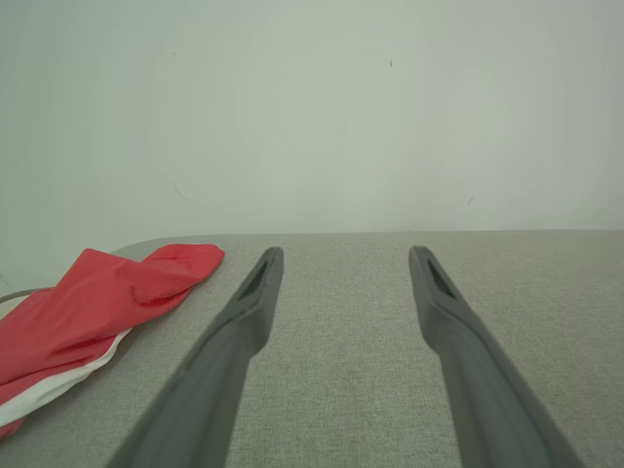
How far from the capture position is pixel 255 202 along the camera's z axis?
0.60 meters

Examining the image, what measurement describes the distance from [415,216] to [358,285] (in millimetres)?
328

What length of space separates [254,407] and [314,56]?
49.4 centimetres

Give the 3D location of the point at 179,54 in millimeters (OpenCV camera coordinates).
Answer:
(-212, -287, 507)

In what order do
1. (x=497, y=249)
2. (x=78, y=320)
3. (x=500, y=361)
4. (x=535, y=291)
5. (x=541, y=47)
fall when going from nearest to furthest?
(x=500, y=361) < (x=78, y=320) < (x=535, y=291) < (x=497, y=249) < (x=541, y=47)

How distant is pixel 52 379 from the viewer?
21.9cm

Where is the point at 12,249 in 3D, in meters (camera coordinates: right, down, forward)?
(-0.599, 0.030, 0.657)

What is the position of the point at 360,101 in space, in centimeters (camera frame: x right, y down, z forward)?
(8.1, -22.5, 52.4)

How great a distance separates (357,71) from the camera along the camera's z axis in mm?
506

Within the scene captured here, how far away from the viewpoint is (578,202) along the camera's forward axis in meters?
0.58

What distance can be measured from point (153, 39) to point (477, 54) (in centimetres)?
52.2

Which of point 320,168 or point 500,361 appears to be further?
point 320,168

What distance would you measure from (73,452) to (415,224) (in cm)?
56.1

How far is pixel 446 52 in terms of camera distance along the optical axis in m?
0.49

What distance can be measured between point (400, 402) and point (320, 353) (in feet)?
0.23

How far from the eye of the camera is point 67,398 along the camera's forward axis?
235 mm

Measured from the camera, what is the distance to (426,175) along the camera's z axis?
0.57 metres

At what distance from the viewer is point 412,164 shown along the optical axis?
563 millimetres

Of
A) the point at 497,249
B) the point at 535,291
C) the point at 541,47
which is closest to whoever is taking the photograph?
the point at 535,291

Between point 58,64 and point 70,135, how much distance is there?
0.11 meters

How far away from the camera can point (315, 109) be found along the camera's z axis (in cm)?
53.3

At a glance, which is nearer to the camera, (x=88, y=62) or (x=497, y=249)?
(x=497, y=249)

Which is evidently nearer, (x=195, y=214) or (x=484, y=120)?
(x=484, y=120)
